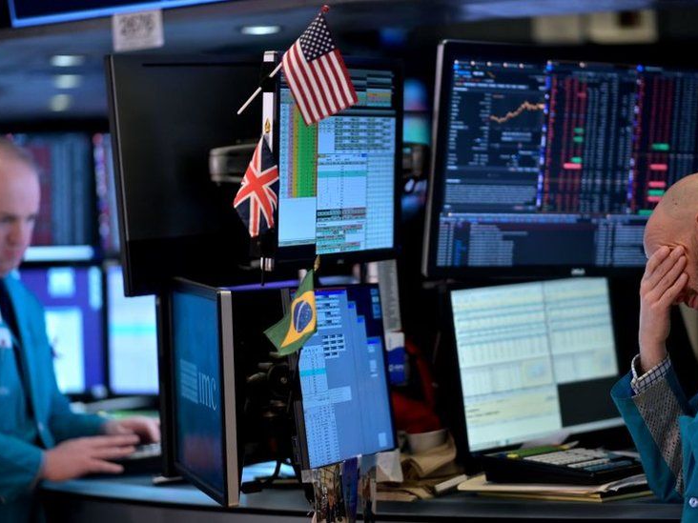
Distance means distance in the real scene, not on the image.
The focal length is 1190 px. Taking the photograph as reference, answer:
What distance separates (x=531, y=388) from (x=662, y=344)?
62cm

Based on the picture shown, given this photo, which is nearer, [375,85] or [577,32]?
[375,85]

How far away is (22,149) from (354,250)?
1472 millimetres

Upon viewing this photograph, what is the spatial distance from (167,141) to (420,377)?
98 cm

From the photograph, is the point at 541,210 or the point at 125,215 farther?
the point at 541,210

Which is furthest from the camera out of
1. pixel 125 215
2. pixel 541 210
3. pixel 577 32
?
pixel 577 32

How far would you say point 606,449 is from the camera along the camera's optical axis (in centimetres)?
341

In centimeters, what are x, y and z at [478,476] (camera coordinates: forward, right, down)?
(316, 34, 57)

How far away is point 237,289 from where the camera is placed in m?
2.65

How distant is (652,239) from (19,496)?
6.12ft

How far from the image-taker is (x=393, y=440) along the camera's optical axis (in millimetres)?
2845

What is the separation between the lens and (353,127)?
9.20ft

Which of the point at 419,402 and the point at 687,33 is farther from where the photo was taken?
the point at 687,33

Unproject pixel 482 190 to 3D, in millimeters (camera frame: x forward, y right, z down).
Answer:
(3280, 365, -196)

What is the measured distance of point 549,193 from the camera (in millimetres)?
3342

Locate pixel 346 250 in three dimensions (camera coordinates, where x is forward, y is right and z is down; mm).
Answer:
(2846, -6, -27)

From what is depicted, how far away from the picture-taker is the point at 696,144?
3429mm

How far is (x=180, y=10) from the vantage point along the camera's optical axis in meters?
3.21

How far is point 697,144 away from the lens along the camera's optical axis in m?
3.43

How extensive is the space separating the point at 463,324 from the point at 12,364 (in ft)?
4.26

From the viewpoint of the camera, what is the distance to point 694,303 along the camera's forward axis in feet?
8.61

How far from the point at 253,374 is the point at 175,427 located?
0.36 meters

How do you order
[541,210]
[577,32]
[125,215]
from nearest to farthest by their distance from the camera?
[125,215], [541,210], [577,32]
